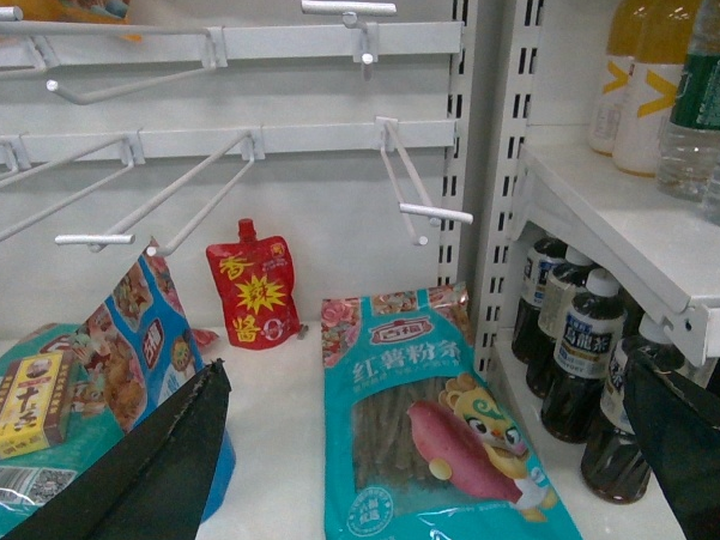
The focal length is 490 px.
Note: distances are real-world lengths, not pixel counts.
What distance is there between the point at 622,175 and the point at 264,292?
0.43m

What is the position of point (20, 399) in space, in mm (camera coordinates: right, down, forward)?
(-320, 123, 464)

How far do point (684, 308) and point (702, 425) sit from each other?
0.805 ft

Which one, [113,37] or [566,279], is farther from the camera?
[566,279]

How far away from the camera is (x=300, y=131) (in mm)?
533

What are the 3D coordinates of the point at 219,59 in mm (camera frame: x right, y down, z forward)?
(-139, -210, 485)

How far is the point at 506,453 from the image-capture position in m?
0.43

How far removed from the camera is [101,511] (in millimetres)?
63

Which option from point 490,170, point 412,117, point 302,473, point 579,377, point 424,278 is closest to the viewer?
point 302,473

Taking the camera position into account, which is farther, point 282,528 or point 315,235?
point 315,235

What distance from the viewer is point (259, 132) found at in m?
0.53

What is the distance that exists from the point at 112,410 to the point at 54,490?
0.14 m

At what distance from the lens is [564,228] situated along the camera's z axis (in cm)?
46.0

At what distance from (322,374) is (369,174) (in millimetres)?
253

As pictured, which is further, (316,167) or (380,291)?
(380,291)

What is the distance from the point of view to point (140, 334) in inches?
14.41

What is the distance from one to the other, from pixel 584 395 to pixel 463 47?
0.41 m

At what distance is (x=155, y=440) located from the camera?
0.08 m

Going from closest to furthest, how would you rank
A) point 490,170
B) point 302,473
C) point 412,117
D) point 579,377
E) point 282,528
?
point 282,528
point 302,473
point 579,377
point 412,117
point 490,170

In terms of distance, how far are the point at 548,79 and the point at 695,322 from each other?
374 mm

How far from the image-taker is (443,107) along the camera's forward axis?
560 mm

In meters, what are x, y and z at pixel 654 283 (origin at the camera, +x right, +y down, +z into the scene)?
(0.195, 0.009, 0.310)

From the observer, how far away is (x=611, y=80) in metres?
0.49
